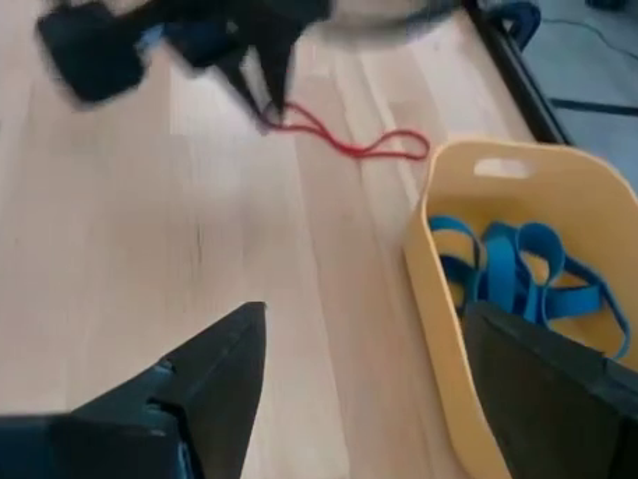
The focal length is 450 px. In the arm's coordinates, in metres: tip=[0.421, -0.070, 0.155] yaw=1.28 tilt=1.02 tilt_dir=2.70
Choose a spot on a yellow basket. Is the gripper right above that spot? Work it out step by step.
Yellow basket: at (517, 183)
Where the gripper would land: (264, 459)
Error right in the image ~ 0.155 m
Error up in the image ~ 0.173 m
Image right, in the arm's axes = (cos(yaw), sin(yaw)) = (cos(1.28), sin(1.28)) = (0.287, 0.958)
Image up, in the arm's axes = (-sin(yaw), cos(yaw)) = (-0.958, 0.287)
Move = error right * image right + error up * image up = 0.155 * (0.287, 0.958) + 0.173 * (-0.958, 0.287) = (-0.121, 0.198) m
New position = tip + move = (0.421, -0.070) + (-0.121, 0.198) = (0.300, 0.128) m
Distance to move = sqrt((-0.121)**2 + 0.198**2) = 0.232 m
Lined up (within 0.02 m)? 0.232 >= 0.02, so no
